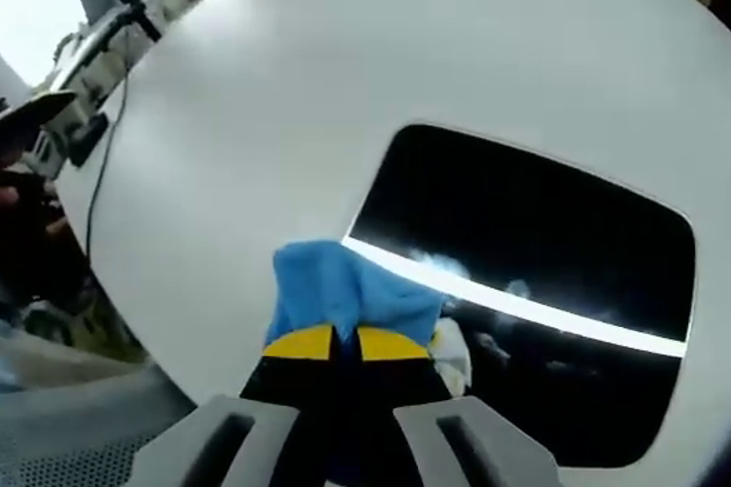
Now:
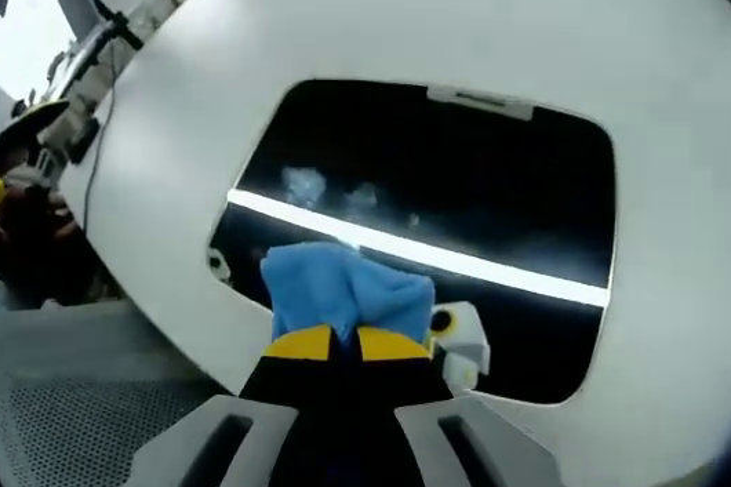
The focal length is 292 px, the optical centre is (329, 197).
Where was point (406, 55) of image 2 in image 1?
[522, 114]
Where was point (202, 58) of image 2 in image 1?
[246, 62]
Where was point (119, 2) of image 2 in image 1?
out of view
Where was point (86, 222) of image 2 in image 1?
[88, 242]
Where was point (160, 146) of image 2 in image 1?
[195, 171]
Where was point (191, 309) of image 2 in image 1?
hidden
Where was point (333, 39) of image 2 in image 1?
[431, 72]
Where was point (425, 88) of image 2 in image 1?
[551, 163]
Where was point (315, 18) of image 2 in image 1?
[399, 39]
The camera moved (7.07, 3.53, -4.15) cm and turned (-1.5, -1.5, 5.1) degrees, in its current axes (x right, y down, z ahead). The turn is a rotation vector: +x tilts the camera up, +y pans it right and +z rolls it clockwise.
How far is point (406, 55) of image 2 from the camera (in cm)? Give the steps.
In image 1: (522, 114)
Lens distortion: too large to triangulate
Depth ≈ 19.6 cm
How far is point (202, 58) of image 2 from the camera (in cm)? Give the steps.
In image 1: (246, 62)
Lens distortion: too large to triangulate
Depth ≈ 32.6 cm
